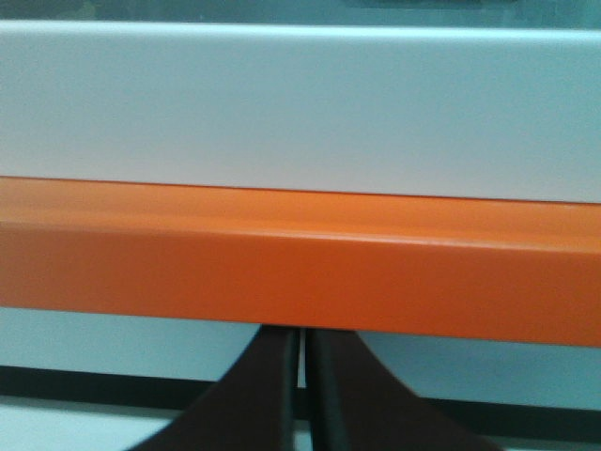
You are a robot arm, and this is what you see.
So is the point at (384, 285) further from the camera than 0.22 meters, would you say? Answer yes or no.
No.

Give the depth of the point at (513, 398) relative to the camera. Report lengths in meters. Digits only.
0.16

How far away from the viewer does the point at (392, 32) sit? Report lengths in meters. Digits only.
0.09

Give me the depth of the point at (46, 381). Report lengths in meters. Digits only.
0.18

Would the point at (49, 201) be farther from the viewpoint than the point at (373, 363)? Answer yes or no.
Yes.

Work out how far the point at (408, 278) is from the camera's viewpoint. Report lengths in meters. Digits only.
0.09

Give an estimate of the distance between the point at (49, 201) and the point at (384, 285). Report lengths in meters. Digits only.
0.08

